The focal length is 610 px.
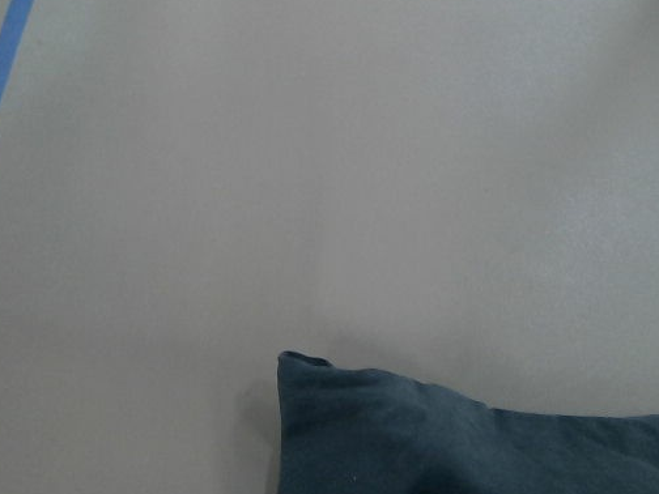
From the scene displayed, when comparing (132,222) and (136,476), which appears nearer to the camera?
(136,476)

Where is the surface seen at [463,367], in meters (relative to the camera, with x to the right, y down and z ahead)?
(0.058, 0.052, 0.259)

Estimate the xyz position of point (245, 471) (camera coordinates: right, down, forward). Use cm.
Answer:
(-3.4, 9.0, 24.1)

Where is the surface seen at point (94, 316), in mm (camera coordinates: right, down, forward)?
(-98, 29, 258)

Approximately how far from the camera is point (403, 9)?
0.318m

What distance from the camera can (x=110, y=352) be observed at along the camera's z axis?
0.254 metres

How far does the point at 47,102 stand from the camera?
0.949ft

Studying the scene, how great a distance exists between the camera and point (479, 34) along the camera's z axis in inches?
12.45

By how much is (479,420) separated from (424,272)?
0.069 m

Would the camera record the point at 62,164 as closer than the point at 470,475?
No

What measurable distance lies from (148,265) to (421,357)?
12.4 centimetres

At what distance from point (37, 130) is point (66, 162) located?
0.021 m

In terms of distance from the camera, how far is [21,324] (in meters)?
0.255

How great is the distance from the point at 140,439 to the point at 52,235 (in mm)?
96

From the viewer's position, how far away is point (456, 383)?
0.842ft

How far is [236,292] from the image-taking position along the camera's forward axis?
10.43 inches

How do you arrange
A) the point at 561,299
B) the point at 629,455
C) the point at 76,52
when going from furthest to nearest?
the point at 76,52 → the point at 561,299 → the point at 629,455

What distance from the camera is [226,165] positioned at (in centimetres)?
28.4

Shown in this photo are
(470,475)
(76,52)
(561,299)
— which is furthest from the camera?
(76,52)

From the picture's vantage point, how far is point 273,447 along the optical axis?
0.802ft

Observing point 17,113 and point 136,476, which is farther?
point 17,113

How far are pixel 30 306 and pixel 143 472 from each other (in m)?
0.084

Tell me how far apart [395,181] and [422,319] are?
0.220ft
